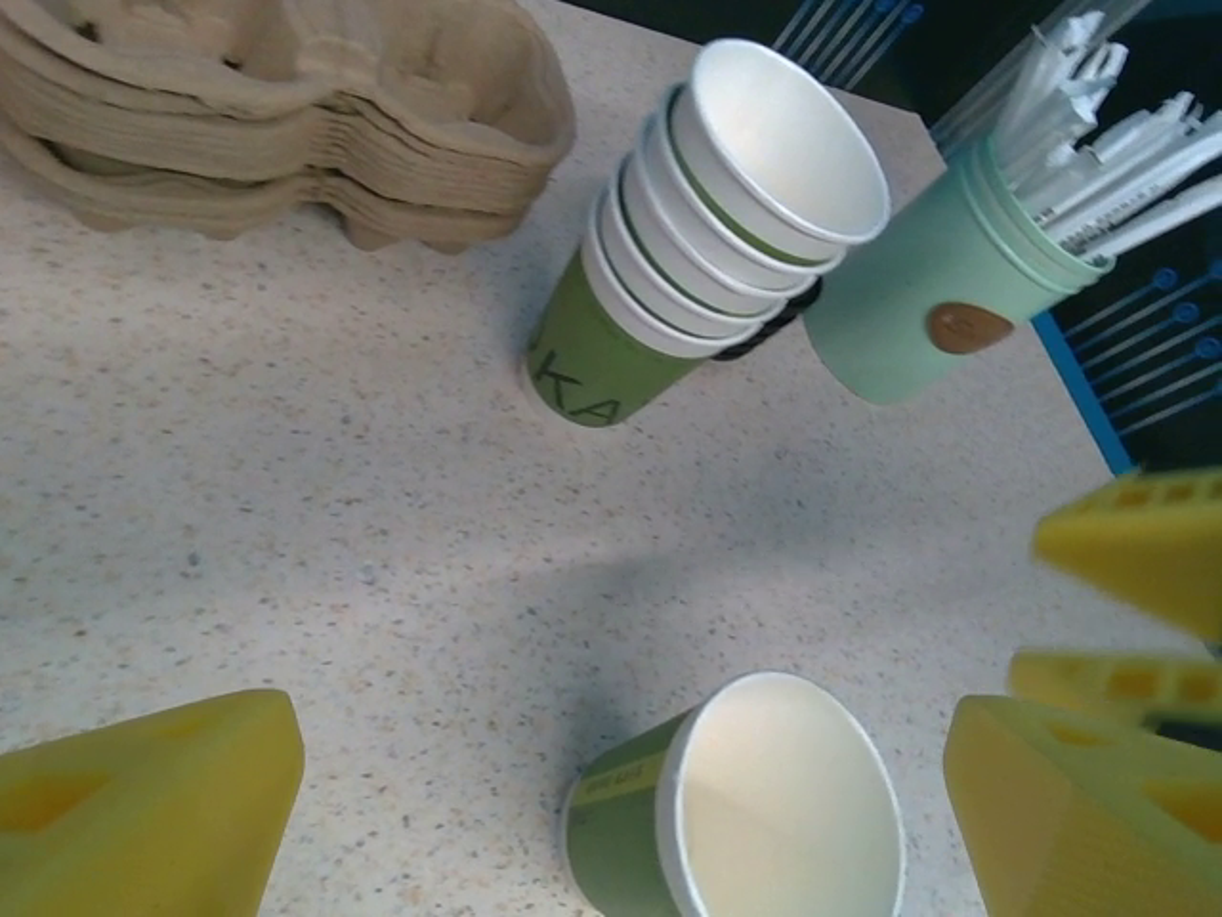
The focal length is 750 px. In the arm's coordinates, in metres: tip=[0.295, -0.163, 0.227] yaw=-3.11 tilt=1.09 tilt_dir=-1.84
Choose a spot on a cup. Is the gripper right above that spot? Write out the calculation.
Cup: at (753, 807)
Where the gripper would land: (317, 831)
Error right in the image ≈ 0.142 m
Error up in the image ≈ 0.012 m
Image right, in the arm's axes = (cos(yaw), sin(yaw)) = (cos(-3.11), sin(-3.11)) = (-1.000, -0.032)
Image up, in the arm's axes = (-sin(yaw), cos(yaw)) = (0.032, -1.000)
Move = error right × image right + error up × image up = 0.142 × (-1.000, -0.032) + 0.012 × (0.032, -1.000) = (-0.142, -0.017) m
New position = tip + move = (0.295, -0.163) + (-0.142, -0.017) = (0.153, -0.180) m
Distance to move = √((-0.142)² + (-0.017)²) = 0.143 m
Lined up (within 0.02 m)? 0.143 ≥ 0.02, so no
